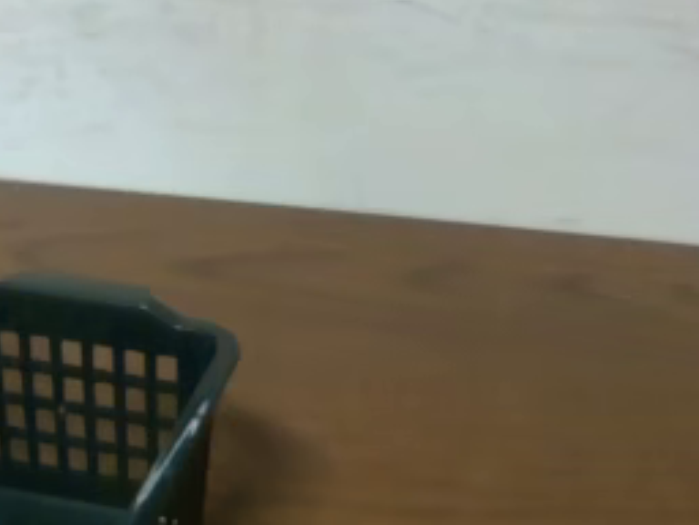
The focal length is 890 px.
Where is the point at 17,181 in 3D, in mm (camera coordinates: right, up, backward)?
(-234, 56, -637)

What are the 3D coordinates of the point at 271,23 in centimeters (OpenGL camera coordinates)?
(-4.7, 14.4, -55.6)

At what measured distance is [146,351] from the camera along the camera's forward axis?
0.31 meters

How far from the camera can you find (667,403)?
17.20 inches

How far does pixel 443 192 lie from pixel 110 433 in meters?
0.32

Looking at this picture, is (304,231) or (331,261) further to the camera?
(304,231)

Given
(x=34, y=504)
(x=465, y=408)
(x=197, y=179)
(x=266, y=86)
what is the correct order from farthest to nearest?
(x=197, y=179) → (x=266, y=86) → (x=465, y=408) → (x=34, y=504)

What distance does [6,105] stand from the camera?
59.9 centimetres

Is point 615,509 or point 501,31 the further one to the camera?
point 501,31

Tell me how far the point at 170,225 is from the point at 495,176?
0.22 meters

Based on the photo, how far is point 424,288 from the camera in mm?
535

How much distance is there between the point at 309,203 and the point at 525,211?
0.15 meters

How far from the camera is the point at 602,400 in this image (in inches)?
17.17

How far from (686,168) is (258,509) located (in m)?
0.38

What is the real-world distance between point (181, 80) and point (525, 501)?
1.159 feet

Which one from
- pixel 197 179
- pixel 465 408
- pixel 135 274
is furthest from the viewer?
pixel 197 179

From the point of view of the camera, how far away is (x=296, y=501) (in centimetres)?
35.7

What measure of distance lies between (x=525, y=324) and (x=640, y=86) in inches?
6.84

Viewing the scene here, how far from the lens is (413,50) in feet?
1.82

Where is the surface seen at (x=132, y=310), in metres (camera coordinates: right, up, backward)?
(-0.076, -0.017, -0.314)

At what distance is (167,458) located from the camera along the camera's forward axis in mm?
253

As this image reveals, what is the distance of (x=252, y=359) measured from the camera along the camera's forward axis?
451 mm

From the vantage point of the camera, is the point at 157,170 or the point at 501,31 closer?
the point at 501,31
